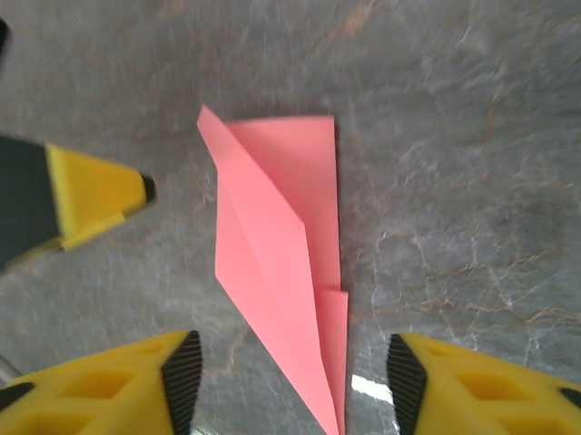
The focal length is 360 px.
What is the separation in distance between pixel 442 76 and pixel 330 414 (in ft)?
0.63

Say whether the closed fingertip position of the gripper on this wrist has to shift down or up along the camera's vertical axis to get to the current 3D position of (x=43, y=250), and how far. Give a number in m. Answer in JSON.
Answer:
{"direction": "up", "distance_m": 0.021}

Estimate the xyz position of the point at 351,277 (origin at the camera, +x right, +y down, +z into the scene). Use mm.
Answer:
(32, 35, 198)

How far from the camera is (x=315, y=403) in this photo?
20.6 centimetres

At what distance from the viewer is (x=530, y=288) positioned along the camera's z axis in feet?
0.51

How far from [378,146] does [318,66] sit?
0.212 ft

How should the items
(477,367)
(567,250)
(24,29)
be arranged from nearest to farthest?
(477,367) < (567,250) < (24,29)

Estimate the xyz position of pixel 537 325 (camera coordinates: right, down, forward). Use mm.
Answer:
(105, 48, 152)

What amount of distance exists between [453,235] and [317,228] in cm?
7.3

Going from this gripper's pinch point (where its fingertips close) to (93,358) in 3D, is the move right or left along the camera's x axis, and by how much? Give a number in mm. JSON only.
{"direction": "left", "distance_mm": 42}

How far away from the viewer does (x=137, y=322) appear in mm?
298

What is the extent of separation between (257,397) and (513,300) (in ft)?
0.54

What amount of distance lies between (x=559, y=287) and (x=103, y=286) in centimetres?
34.2

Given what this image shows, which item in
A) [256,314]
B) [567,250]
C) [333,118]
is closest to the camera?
[567,250]

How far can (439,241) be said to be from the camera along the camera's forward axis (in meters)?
0.17

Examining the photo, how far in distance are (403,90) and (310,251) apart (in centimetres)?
10.2

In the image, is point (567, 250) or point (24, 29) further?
point (24, 29)

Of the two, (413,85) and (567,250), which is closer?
(567,250)

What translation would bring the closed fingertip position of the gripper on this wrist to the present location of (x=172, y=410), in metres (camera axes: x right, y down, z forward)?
(-0.027, 0.008, -0.016)

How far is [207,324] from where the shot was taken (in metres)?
0.26

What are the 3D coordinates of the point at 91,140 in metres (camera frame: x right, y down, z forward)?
(-0.200, -0.073, 0.347)

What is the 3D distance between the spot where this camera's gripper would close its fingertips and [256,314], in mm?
143

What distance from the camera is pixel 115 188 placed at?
0.499 ft

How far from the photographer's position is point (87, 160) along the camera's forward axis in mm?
143

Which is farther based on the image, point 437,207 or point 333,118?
point 333,118

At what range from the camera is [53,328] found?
0.37m

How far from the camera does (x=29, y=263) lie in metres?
0.41
